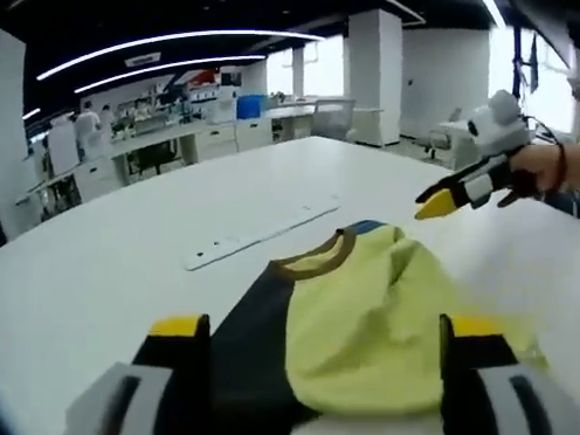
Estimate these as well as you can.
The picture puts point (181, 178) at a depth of 75 cm.
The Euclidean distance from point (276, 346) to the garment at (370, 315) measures 10 cm.
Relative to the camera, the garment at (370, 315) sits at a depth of 20 cm.
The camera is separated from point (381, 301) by 21 cm.
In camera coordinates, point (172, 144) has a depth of 277 cm.
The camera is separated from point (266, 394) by 17 cm.
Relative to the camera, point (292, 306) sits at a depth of 26 cm.
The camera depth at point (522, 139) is 18 cm.
